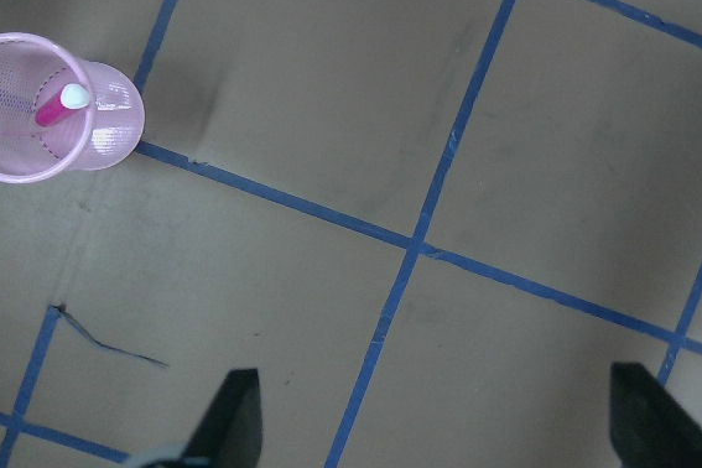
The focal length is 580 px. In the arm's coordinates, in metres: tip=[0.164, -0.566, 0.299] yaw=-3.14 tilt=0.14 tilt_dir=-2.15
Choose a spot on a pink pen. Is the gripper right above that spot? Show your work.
Pink pen: at (71, 99)
Spot straight below the gripper: (376, 245)
Offset right in the picture ≈ -0.180 m
Offset up in the picture ≈ 0.102 m
Picture right, in the arm's axes = (cos(yaw), sin(yaw)) = (cos(-3.14), sin(-3.14)) = (-1.000, -0.002)
Picture up, in the arm's axes = (-sin(yaw), cos(yaw)) = (0.002, -1.000)
Move = offset right × picture right + offset up × picture up = -0.180 × (-1.000, -0.002) + 0.102 × (0.002, -1.000) = (0.180, -0.102) m
New position = tip + move = (0.164, -0.566) + (0.180, -0.102) = (0.344, -0.668) m
Distance to move = √(0.180² + (-0.102)²) = 0.207 m
Lined up (within 0.02 m)? 0.207 ≥ 0.02, so no
